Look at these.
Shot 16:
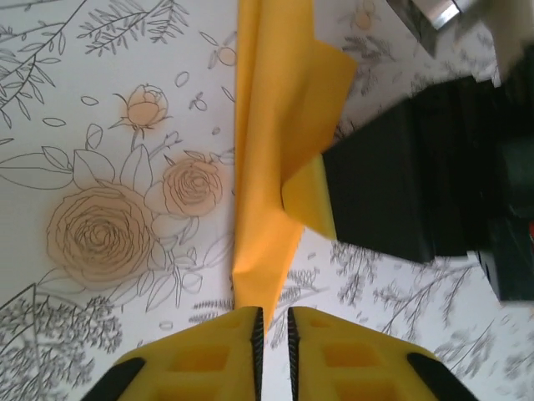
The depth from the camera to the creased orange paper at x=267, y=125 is 0.153 m.
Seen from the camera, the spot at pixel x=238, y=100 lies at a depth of 0.156 m.
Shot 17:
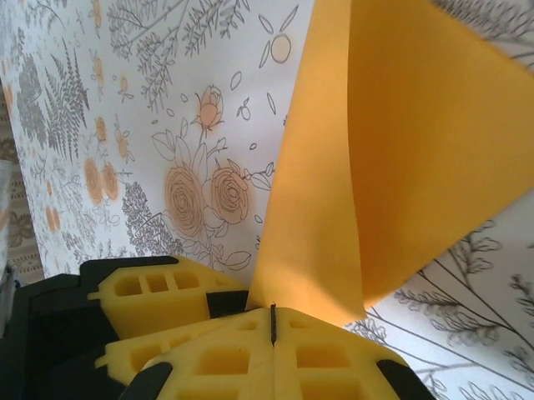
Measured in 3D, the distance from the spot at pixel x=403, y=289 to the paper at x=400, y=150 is 0.041 m.
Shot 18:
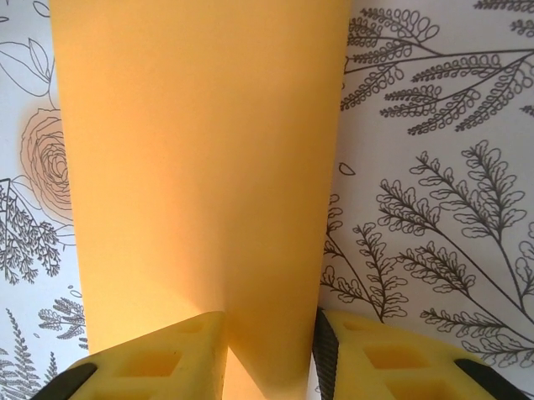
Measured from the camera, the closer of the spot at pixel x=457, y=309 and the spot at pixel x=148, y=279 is the spot at pixel x=457, y=309.
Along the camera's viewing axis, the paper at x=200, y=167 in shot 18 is 0.090 m out.
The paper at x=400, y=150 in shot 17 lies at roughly 0.088 m from the camera.
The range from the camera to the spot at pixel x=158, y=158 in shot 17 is 0.189 m.
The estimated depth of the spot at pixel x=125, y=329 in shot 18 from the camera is 0.119 m.
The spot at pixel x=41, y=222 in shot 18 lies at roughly 0.123 m from the camera.
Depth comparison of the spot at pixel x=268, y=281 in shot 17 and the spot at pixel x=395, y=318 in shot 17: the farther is the spot at pixel x=268, y=281 in shot 17.
